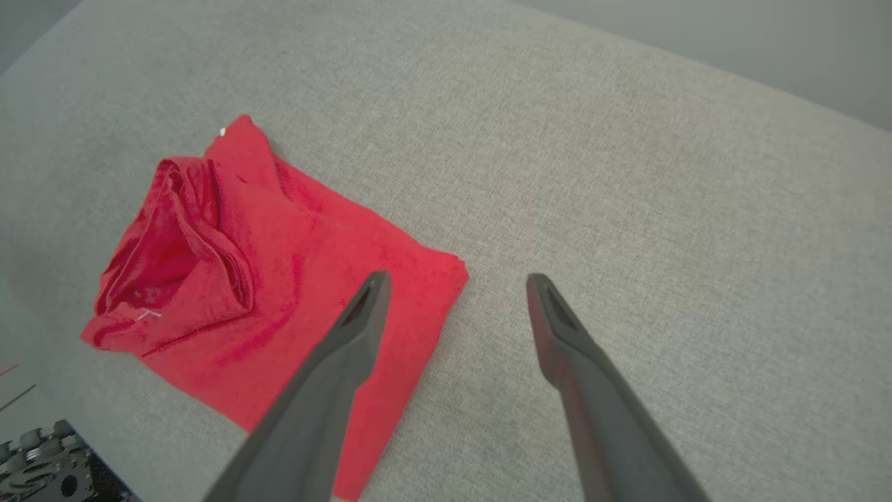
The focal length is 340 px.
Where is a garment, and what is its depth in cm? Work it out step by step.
Pixel: (249, 252)
Opposite edges: (212, 406), (341, 196)
Apparent size = √((341 - 212)² + (406 - 196)²) = 246 px
Physical size ≈ 15.5 cm
Distance from the camera = focal length · physical size / apparent size = 340 · 15.5 / 246 = 21.4 cm
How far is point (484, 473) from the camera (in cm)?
18.5
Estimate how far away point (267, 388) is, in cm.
20.4
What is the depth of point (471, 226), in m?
0.23
